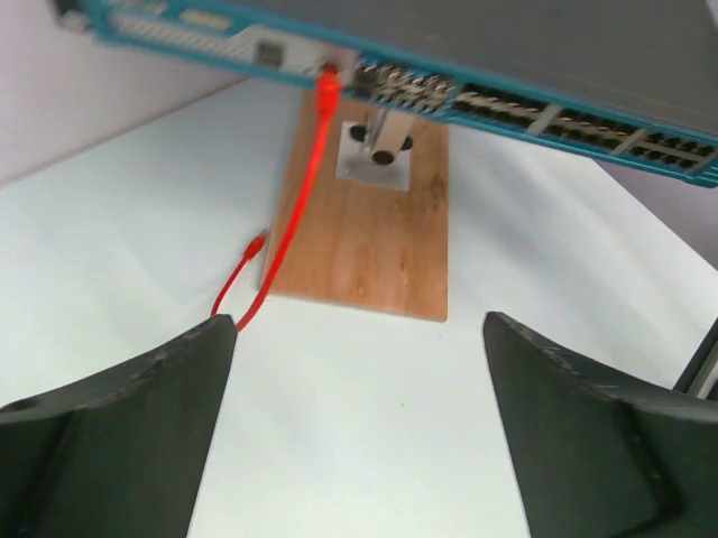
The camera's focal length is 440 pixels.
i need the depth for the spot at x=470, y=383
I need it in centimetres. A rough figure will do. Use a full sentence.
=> Relative to the camera, the spot at x=470, y=383 sits at a depth of 50 centimetres.
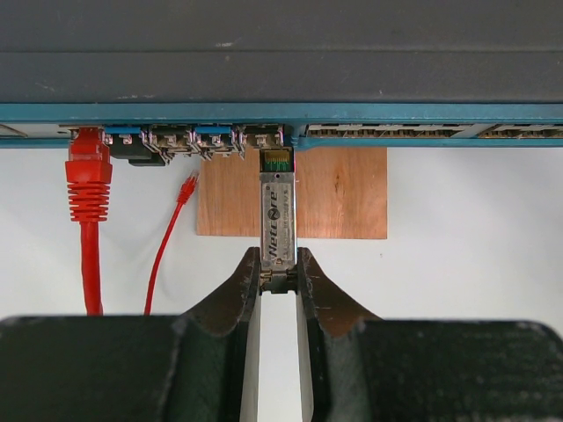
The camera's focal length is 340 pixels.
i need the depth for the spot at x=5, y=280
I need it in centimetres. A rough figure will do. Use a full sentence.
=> Relative to the camera, the spot at x=5, y=280 sits at a depth of 41 centimetres.
